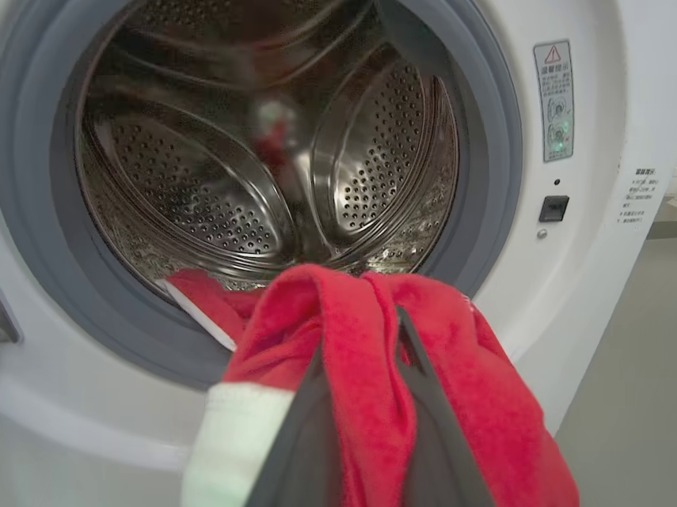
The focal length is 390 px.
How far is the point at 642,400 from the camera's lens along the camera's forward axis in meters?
0.654

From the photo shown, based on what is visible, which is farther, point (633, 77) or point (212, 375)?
point (212, 375)

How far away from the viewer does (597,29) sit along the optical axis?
0.220 metres

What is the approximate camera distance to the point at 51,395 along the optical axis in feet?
0.975

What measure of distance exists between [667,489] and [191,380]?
68.2cm

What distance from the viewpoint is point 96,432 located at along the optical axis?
31.6 cm

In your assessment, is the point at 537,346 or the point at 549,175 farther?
the point at 537,346

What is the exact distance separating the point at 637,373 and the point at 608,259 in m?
0.595

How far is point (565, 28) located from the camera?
222 millimetres

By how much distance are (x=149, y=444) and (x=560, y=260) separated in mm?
378

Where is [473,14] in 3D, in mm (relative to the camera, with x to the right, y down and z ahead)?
(76, -136, 210)

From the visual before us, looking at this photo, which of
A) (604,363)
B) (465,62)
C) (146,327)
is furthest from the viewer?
(604,363)

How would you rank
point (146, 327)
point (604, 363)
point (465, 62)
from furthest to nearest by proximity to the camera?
point (604, 363) → point (146, 327) → point (465, 62)

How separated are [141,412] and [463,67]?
0.346 meters

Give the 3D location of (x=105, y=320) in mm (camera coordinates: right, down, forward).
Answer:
(-156, 45, 275)

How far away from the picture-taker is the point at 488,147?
0.255 metres

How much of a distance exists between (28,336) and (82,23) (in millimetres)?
202

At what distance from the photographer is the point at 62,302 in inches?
10.24

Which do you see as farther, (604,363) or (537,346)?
(604,363)

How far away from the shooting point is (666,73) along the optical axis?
229 mm

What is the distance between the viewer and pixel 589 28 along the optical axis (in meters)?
0.221

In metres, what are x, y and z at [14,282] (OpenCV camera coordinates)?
(-0.197, 0.018, 0.250)

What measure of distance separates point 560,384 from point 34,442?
1.510ft
